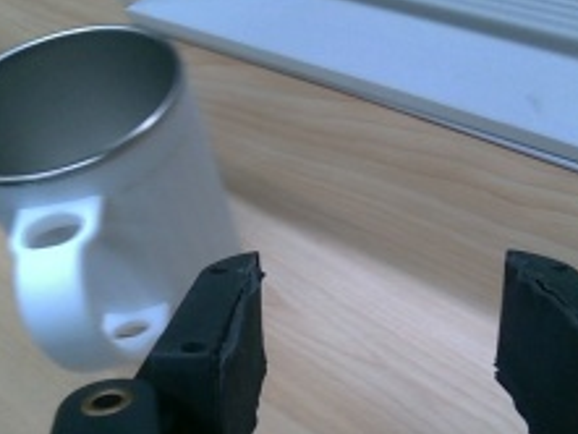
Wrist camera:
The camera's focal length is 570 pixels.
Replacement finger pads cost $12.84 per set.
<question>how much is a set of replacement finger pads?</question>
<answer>$12.84 per set</answer>
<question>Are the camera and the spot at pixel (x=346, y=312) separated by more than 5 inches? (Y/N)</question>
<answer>Y</answer>
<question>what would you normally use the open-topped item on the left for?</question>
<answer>It's normally used for drinking things like coffee or tea.</answer>
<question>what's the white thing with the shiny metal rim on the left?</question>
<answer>It's a mug with a handle.</answer>
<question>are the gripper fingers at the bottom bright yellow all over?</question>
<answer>No, the gripper fingers are black.</answer>
